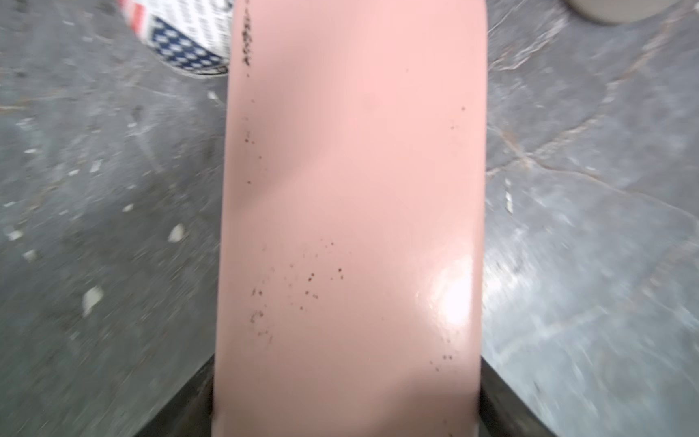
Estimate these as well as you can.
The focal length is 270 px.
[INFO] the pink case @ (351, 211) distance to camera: 71 millimeters
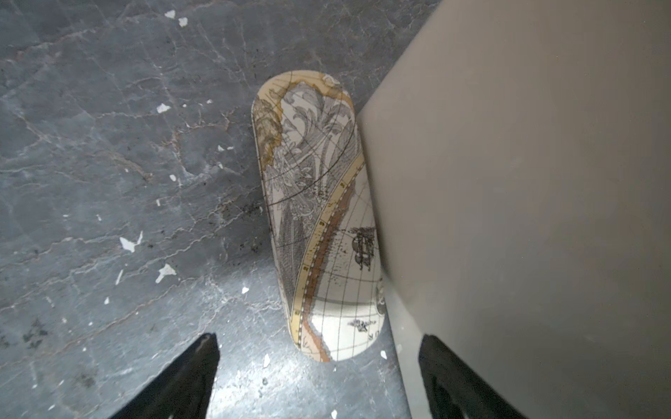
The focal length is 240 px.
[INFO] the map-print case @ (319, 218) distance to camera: 129 millimeters
